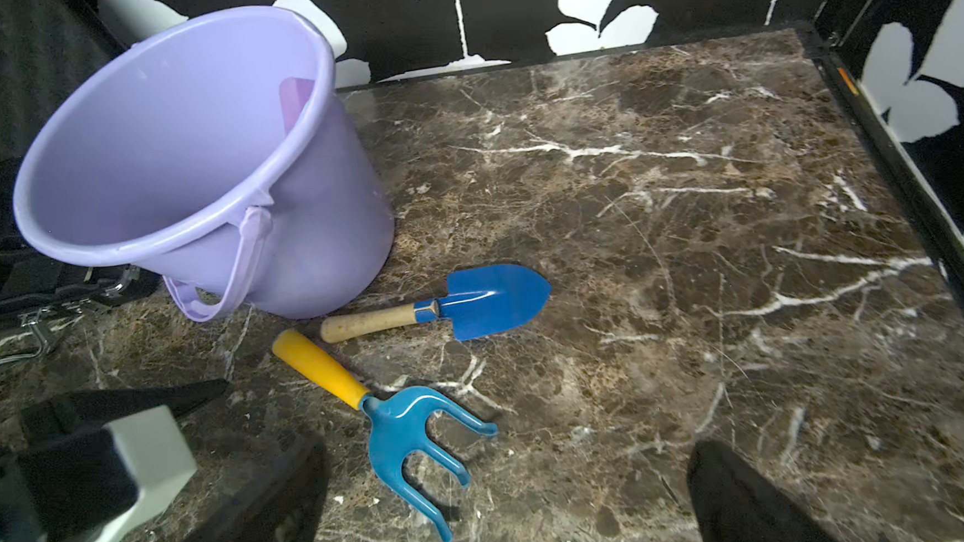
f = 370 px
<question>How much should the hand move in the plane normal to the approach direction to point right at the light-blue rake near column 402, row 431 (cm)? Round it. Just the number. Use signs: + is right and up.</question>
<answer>[-8, -17]</answer>
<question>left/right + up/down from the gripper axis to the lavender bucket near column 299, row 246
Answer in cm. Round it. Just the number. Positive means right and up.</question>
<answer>[-15, -3]</answer>
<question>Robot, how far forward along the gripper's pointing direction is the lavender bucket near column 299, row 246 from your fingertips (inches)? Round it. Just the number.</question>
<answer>7</answer>
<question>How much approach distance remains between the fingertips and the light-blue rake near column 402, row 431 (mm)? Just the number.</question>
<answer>142</answer>
